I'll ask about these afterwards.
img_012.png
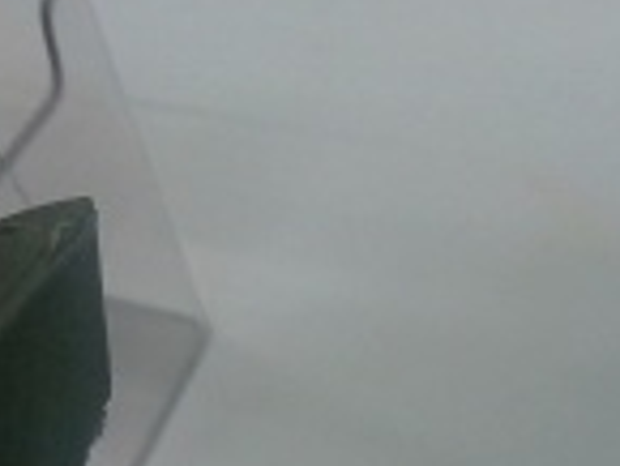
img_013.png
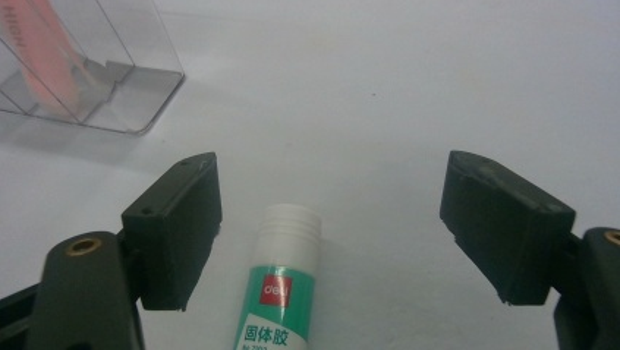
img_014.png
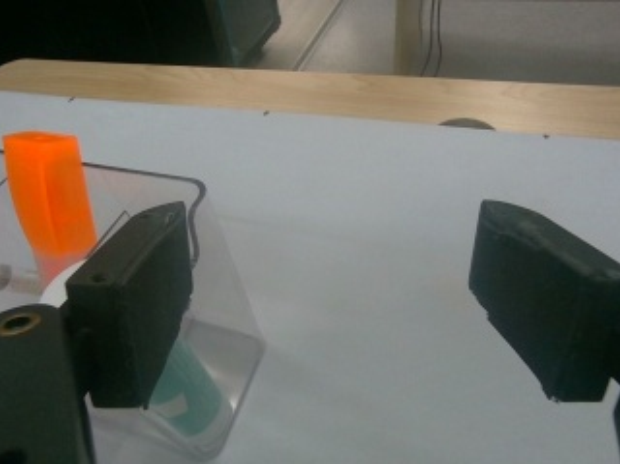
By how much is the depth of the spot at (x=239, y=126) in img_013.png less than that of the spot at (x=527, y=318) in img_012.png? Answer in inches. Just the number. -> 1.2
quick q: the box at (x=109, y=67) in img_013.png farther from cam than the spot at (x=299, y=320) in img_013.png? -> yes
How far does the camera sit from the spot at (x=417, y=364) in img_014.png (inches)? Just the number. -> 7.4
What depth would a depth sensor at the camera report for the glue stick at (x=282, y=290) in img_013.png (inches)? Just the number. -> 4.3
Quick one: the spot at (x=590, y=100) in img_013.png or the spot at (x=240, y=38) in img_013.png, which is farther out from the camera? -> spot at (x=240, y=38) in img_013.png
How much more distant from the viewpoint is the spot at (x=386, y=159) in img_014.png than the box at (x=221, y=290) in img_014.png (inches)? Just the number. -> 5.1
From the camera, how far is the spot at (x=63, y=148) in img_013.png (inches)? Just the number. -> 7.2
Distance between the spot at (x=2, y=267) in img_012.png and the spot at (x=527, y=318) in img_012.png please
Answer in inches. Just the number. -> 6.0
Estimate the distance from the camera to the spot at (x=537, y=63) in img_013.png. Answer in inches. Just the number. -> 8.1
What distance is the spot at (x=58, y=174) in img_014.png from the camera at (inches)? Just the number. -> 5.3
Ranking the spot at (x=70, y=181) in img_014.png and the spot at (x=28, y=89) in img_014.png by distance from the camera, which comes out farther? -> spot at (x=28, y=89) in img_014.png
